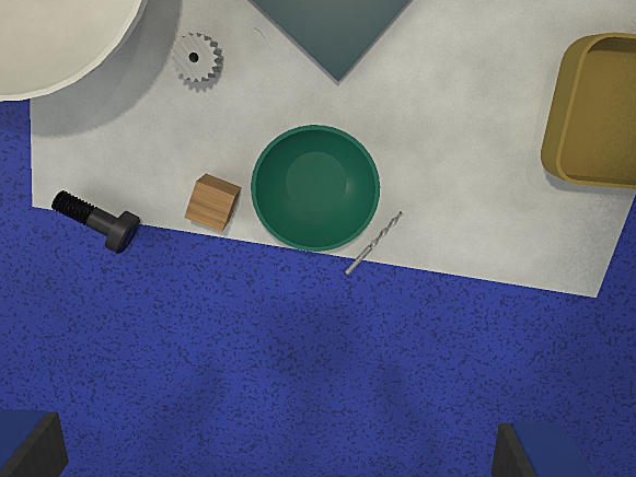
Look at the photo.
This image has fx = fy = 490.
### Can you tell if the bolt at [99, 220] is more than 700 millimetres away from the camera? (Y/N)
N.

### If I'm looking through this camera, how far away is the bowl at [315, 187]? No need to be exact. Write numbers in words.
Three hundred fifty-two millimetres.

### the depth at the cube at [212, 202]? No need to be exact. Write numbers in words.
Three hundred thirty-three millimetres.

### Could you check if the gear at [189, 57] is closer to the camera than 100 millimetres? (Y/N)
N.

